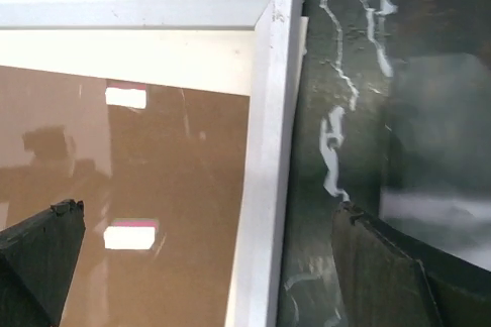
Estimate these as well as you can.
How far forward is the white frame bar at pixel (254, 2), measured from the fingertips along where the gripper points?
Roughly 0.138 metres.
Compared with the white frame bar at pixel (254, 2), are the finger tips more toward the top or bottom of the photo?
Bottom.
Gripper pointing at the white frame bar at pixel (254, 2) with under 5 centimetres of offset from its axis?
yes
